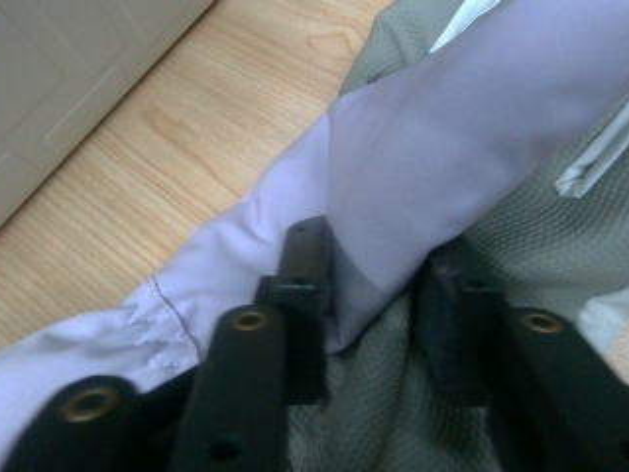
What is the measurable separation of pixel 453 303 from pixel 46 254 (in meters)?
0.125

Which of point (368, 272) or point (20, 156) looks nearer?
point (368, 272)

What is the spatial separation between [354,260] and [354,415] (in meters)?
0.030

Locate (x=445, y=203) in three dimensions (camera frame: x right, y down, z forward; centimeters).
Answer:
(2.2, -0.6, 7.3)

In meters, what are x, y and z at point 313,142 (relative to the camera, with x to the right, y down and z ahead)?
(0.000, -0.025, 0.114)

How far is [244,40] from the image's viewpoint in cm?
15.6

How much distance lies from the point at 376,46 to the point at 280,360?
10.2cm

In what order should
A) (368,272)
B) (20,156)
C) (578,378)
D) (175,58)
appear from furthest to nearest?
1. (175,58)
2. (20,156)
3. (368,272)
4. (578,378)

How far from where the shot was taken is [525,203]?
0.307ft

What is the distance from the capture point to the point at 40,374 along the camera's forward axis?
9.7 centimetres

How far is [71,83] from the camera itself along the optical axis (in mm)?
128

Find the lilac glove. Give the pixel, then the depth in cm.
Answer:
(423, 148), 7.1 cm

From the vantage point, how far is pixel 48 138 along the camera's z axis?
132mm

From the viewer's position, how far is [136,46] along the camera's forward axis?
140mm

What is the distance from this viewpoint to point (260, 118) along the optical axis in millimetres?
145

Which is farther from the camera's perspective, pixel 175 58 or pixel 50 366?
pixel 175 58

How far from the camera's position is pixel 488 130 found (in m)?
0.064
